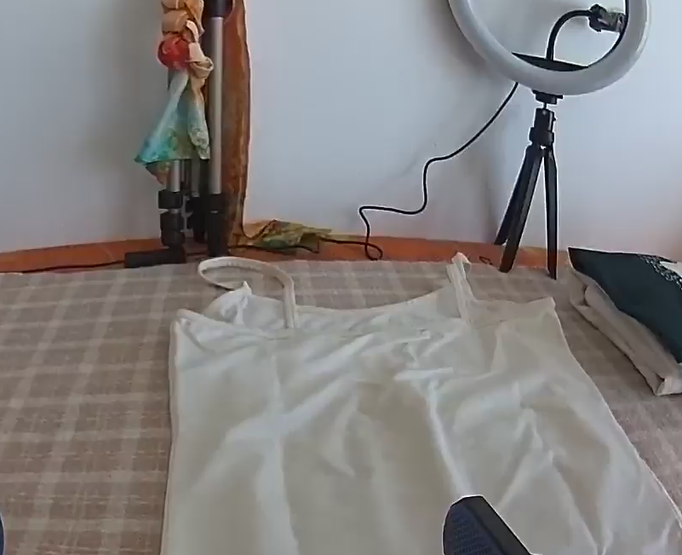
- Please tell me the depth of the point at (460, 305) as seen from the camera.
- Around 20.1 inches.
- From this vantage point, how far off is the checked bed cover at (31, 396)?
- Around 13.3 inches.
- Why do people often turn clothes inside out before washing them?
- It helps protect the outer side from fading and wear.
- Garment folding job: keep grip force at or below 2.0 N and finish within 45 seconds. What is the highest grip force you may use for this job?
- 2.0 N
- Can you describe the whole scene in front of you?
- A white top with thin straps lies spread out on a brown and beige checked cloth. Behind it, against a pale wall, are a ring light on a small black tripod, a trailing black cable and metal tripod legs with colourful fabric tied near them. A dark green and beige folded pile sits at the right edge.
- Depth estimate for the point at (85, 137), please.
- Around 21.3 inches.
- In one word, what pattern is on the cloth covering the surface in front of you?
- Checked
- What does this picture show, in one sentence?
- A white strappy top is laid out on a checked cloth, with a ring light on a small black tripod behind it.
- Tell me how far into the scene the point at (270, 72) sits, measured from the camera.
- Around 22.0 inches.
